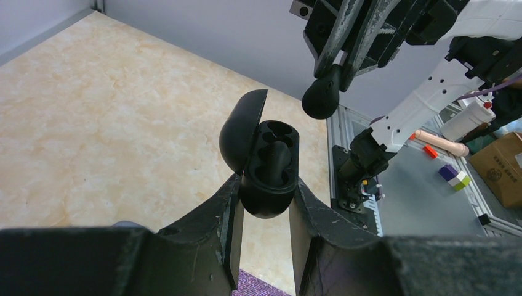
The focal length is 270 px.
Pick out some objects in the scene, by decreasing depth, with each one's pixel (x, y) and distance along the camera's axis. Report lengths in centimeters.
1. white plastic bottle: [478, 112], 95.4 cm
2. red block: [428, 149], 90.9 cm
3. purple and green block: [458, 180], 82.5 cm

